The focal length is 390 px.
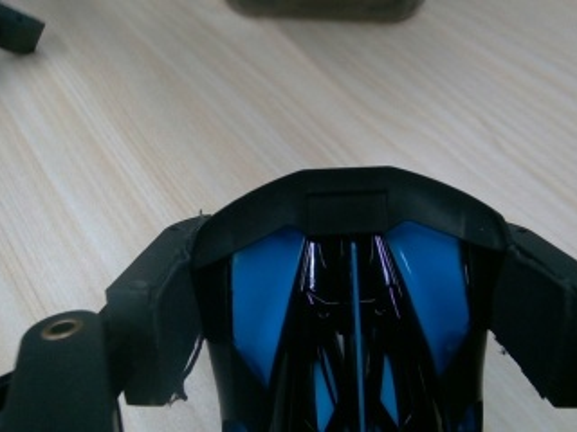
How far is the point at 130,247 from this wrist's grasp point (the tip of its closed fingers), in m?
0.11

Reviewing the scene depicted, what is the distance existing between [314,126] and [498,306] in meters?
0.14

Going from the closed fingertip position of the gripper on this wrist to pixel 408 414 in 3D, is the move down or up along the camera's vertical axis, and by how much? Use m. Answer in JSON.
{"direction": "down", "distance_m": 0.032}

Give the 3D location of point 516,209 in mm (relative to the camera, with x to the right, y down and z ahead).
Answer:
(108, -3, 178)

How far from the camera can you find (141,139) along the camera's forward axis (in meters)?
0.20

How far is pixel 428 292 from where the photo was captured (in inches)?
3.00

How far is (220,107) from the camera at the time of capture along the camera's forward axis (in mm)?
208

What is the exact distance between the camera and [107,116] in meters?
0.21

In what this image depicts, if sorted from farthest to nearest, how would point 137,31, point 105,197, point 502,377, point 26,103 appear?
point 137,31 > point 26,103 > point 105,197 > point 502,377

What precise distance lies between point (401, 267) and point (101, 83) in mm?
204

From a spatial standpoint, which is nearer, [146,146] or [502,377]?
[502,377]

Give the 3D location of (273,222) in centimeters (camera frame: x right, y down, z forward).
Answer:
(-0.3, 0.1, 7.7)

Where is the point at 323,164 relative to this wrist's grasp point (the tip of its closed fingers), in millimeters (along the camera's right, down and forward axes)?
(3, -34, 80)

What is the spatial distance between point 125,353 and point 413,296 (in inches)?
2.11

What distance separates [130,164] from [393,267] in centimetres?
15.7

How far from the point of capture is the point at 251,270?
7.8 cm

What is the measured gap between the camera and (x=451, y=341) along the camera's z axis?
0.255 feet

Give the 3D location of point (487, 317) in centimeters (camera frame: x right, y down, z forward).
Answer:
(4.3, 2.2, 8.1)

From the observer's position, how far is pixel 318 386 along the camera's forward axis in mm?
78

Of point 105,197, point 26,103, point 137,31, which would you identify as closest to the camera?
point 105,197

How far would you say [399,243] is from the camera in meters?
0.08

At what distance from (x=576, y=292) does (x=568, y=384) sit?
0.058 feet

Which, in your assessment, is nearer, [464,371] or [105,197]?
[464,371]

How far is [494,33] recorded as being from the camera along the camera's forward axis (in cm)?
22.8

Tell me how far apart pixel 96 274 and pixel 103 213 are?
0.03 meters

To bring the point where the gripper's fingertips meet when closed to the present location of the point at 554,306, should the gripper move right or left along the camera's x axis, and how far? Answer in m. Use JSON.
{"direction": "right", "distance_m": 0.031}

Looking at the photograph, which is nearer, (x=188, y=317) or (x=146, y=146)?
(x=188, y=317)
